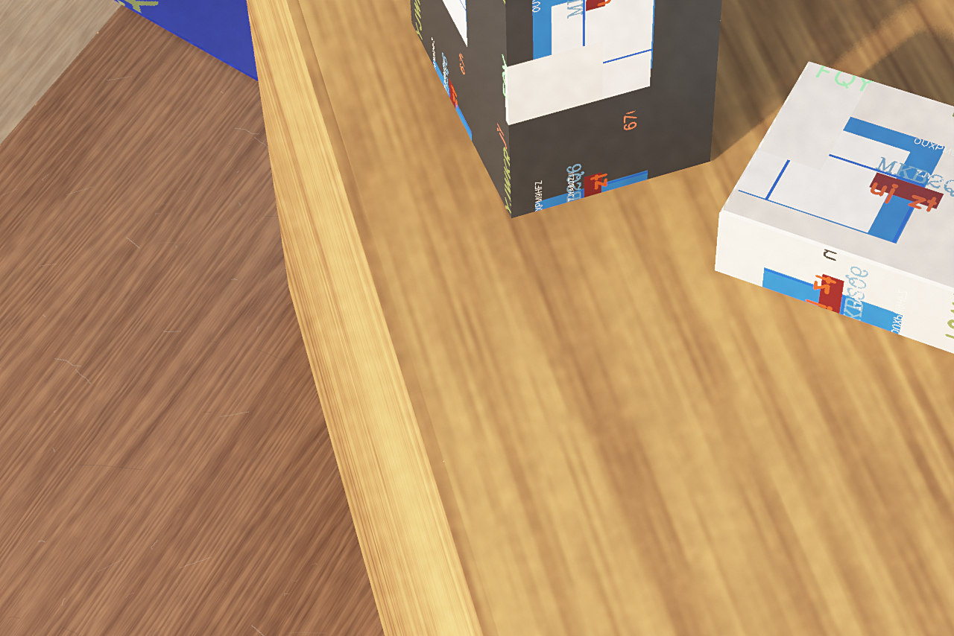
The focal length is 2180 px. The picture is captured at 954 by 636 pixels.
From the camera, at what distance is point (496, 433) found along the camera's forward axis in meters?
0.617

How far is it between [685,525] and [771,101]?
0.169 meters

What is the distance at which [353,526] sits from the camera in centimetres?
97.5

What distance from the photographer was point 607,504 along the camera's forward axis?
60.0cm

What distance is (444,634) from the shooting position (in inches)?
26.64

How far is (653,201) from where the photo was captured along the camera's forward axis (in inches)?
26.52

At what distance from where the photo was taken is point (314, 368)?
3.322 ft

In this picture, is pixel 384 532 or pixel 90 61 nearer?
pixel 384 532

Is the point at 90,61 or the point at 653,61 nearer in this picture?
the point at 653,61

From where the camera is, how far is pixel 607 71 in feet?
2.089

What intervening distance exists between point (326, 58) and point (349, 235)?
64mm

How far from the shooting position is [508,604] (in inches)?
22.85

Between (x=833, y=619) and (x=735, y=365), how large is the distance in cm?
8.9

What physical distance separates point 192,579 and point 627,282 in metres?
0.373

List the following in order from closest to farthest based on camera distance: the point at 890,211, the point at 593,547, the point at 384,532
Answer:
the point at 593,547 < the point at 890,211 < the point at 384,532

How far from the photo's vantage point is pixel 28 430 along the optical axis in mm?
1015

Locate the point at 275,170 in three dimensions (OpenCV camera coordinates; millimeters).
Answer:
(-91, -66, 980)

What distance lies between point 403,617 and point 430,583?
0.136 m

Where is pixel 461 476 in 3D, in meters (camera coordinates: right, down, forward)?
(-0.004, 0.044, 0.608)

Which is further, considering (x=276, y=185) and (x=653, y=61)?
(x=276, y=185)

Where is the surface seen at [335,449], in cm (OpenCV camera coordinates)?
(-6.4, 6.0, 98.7)

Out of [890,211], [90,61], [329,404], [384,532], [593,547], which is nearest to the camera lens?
[593,547]

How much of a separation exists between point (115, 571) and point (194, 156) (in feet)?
0.843
